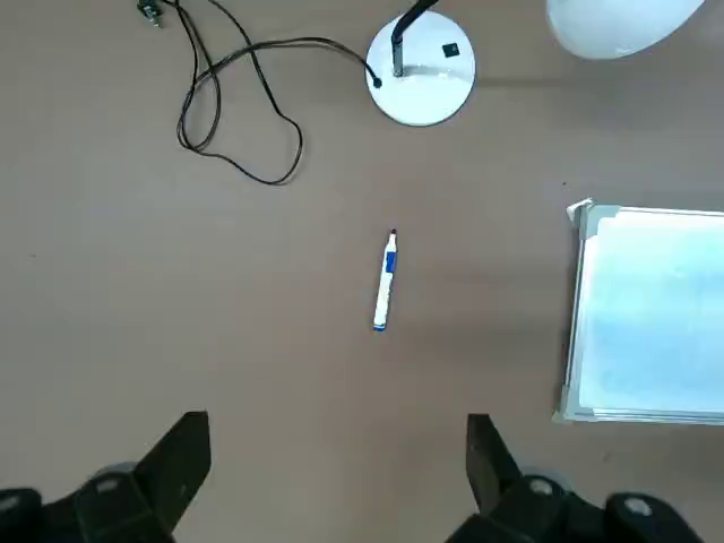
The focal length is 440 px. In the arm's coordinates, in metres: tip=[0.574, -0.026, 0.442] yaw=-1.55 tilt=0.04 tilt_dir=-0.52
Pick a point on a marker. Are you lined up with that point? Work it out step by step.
Marker: at (385, 283)
Going straight down, the gripper lands at: (356, 285)
Offset right in the image: about 0.039 m
Offset up in the image: about 0.003 m
Image right, in the arm's axes = (cos(yaw), sin(yaw)) = (cos(-1.55), sin(-1.55)) = (0.021, -1.000)
Image up, in the arm's axes = (-sin(yaw), cos(yaw)) = (1.000, 0.021)
Move = offset right * image right + offset up * image up = 0.039 * (0.021, -1.000) + 0.003 * (1.000, 0.021) = (0.004, -0.039) m
Target = tip + move = (0.574, -0.026) + (0.004, -0.039) = (0.578, -0.065) m
Distance to move = sqrt(0.004^2 + (-0.039)^2) = 0.039 m
Lined up (within 0.02 m)? 0.039 >= 0.02, so no
